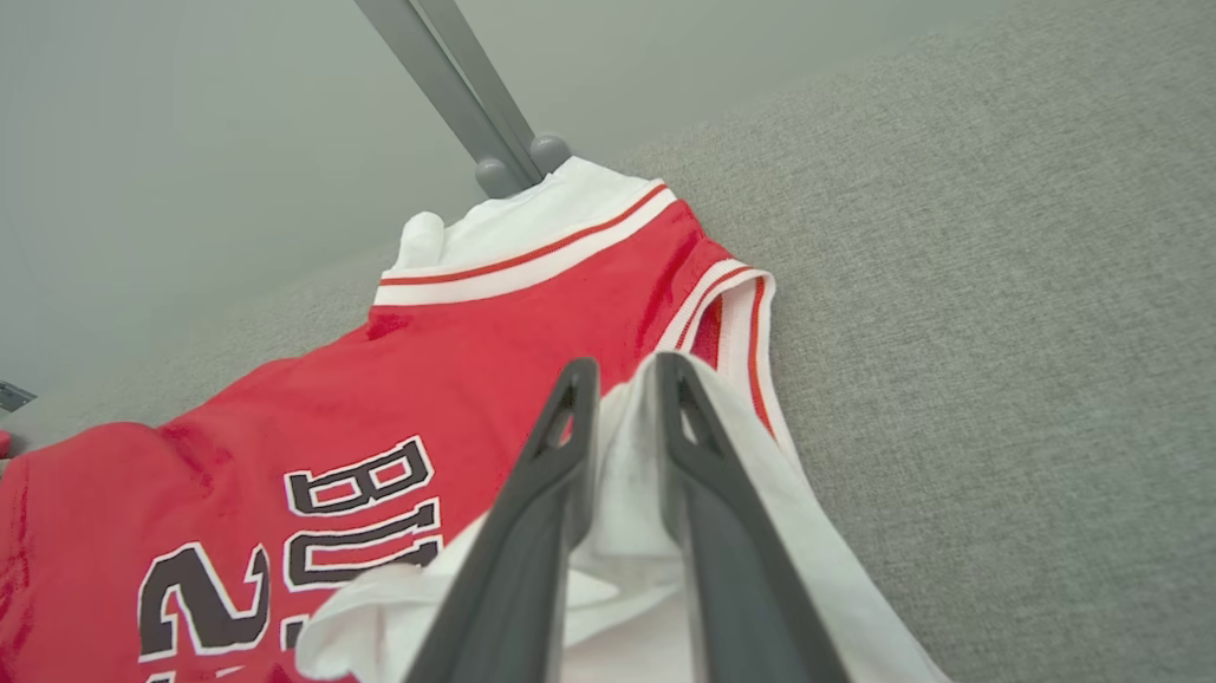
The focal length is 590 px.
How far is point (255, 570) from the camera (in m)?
0.230
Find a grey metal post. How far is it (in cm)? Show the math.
Location: (417, 20)
Endpoints: (393, 54), (458, 8)
Size in pixels = √((458 − 393)² + (54 − 8)²) = 80 px
Actual size ≈ 7.6 cm
Depth = focal length × actual size ÷ size in pixels = 590 × 7.6 ÷ 80 = 56.0 cm
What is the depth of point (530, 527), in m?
0.069
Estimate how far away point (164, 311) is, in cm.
81.6
